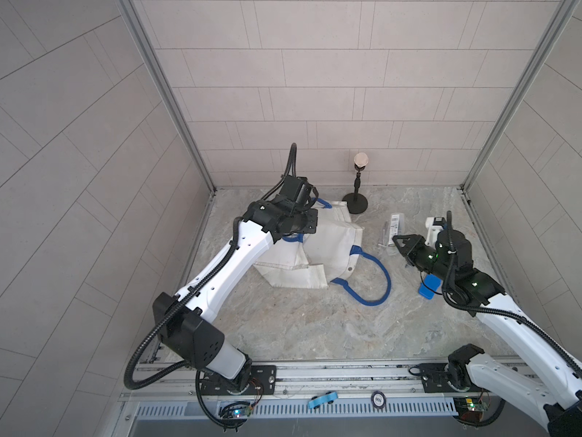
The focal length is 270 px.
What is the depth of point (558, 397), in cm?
42.8
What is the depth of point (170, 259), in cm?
93.1
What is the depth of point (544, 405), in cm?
46.5
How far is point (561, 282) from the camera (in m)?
0.766
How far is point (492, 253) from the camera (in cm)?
105.7
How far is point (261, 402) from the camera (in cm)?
70.7
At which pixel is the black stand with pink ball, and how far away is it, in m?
(361, 160), 0.948 m
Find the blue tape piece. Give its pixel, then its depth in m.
(332, 396), 0.699 m
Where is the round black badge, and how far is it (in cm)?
(378, 398), 71.2 cm
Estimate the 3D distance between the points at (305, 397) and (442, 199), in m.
0.915
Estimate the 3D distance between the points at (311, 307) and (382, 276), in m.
0.270
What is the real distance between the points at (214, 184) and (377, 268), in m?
0.822
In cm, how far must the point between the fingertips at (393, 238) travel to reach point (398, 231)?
2.5
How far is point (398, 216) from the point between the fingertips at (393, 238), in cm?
7.5
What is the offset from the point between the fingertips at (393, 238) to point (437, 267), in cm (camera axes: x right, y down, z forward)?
6.6, 5.1, -14.4
